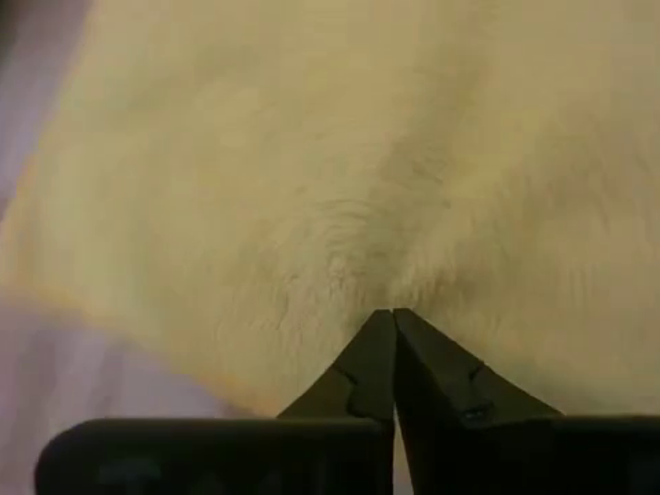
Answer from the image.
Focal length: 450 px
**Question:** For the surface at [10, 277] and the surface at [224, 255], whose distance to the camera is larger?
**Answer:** surface at [10, 277]

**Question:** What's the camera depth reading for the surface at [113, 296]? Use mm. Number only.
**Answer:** 137

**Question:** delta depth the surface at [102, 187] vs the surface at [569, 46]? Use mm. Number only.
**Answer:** 44

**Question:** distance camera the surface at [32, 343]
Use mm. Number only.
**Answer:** 146

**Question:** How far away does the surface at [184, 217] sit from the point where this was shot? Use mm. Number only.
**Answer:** 133

